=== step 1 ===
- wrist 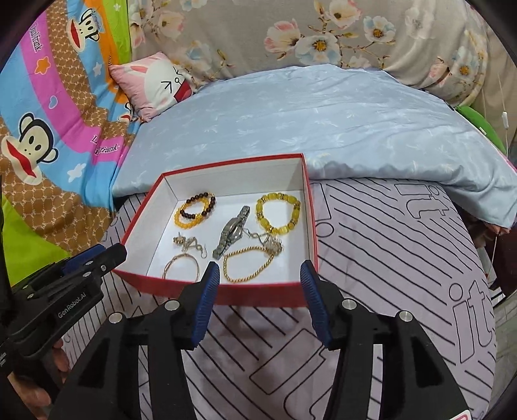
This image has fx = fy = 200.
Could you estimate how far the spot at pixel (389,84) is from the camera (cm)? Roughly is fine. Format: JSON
{"result_cm": 60}

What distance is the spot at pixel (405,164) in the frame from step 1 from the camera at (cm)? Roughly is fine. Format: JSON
{"result_cm": 26}

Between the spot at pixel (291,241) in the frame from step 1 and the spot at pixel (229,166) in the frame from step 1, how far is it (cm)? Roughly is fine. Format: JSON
{"result_cm": 14}

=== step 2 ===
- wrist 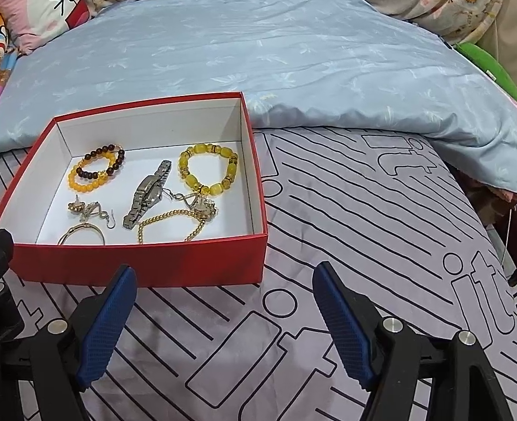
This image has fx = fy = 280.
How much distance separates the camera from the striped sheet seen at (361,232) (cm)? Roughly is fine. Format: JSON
{"result_cm": 25}

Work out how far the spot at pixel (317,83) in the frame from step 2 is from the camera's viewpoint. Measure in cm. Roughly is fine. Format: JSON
{"result_cm": 37}

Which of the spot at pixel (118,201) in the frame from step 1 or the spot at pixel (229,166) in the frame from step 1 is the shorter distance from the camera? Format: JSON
{"result": "spot at pixel (229,166) in the frame from step 1"}

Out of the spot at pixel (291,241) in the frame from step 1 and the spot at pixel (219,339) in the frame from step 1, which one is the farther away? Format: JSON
{"result": "spot at pixel (291,241) in the frame from step 1"}

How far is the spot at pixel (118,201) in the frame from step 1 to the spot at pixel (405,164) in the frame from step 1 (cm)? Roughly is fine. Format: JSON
{"result_cm": 59}

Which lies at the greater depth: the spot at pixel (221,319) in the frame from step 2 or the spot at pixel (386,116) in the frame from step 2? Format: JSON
{"result": "spot at pixel (386,116) in the frame from step 2"}

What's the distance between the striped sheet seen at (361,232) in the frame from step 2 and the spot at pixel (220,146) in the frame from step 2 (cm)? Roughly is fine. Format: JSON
{"result_cm": 18}

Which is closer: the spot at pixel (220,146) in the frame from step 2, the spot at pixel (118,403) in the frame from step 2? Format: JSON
{"result": "spot at pixel (118,403) in the frame from step 2"}

